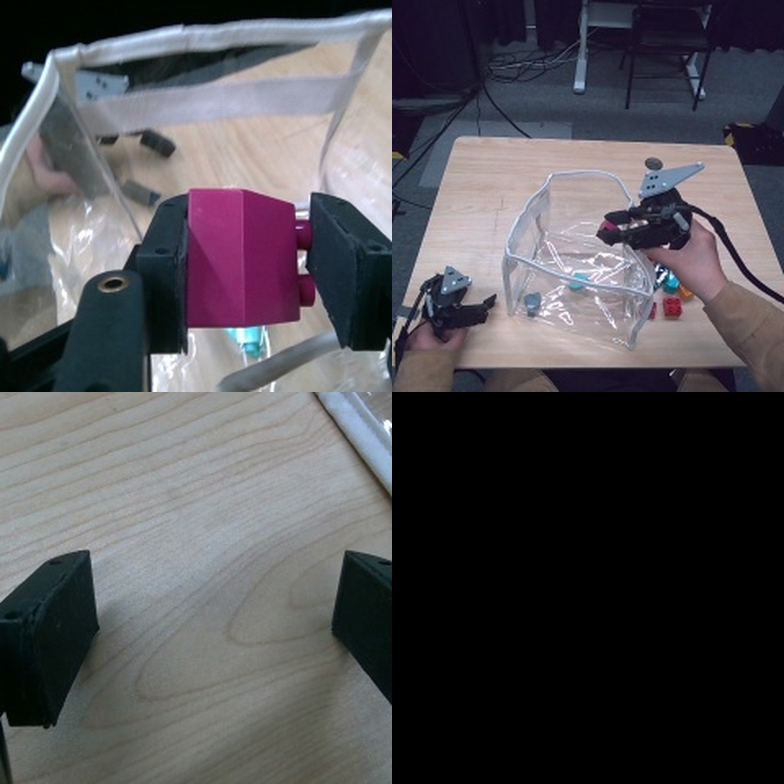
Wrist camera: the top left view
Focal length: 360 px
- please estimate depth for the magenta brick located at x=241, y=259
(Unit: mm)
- 80 mm.
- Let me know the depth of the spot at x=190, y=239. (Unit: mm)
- 83 mm.
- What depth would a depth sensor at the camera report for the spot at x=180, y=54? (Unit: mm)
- 208 mm.
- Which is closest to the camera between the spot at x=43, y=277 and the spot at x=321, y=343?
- The spot at x=321, y=343.
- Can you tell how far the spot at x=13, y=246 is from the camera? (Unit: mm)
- 399 mm.
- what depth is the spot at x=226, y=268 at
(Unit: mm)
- 80 mm.
